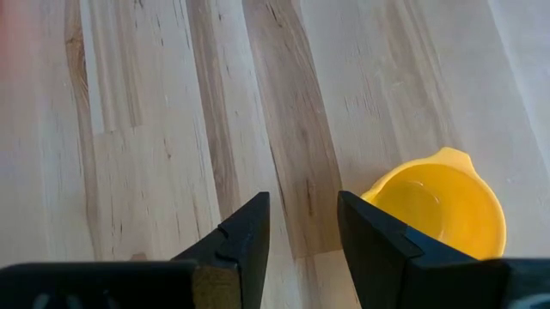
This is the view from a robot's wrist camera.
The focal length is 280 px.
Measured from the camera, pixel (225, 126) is 20.5 centimetres away.
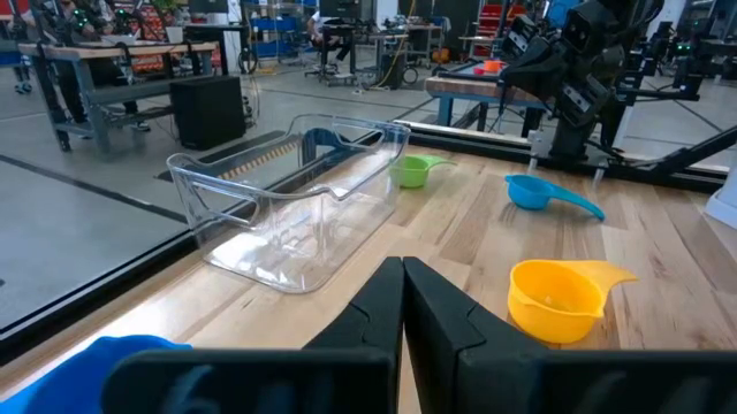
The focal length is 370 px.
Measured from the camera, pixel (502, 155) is 70.8 centimetres away.
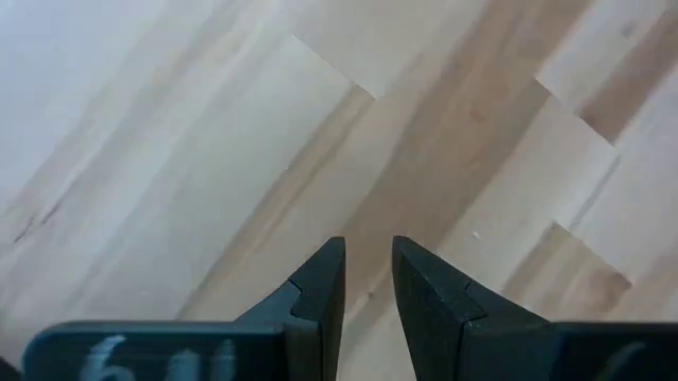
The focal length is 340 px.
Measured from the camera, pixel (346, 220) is 13.8 centimetres away.
